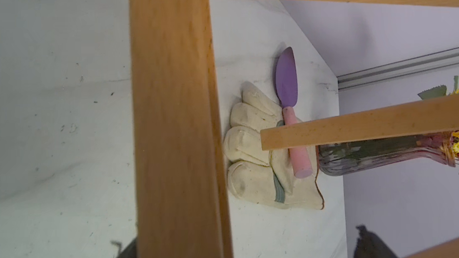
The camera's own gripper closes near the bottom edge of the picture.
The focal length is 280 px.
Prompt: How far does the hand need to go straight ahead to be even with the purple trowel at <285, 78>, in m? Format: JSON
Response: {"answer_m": 0.37}

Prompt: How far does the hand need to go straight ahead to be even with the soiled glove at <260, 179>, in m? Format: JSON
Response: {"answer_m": 0.20}

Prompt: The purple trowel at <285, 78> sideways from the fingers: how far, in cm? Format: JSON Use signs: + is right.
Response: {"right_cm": 4}

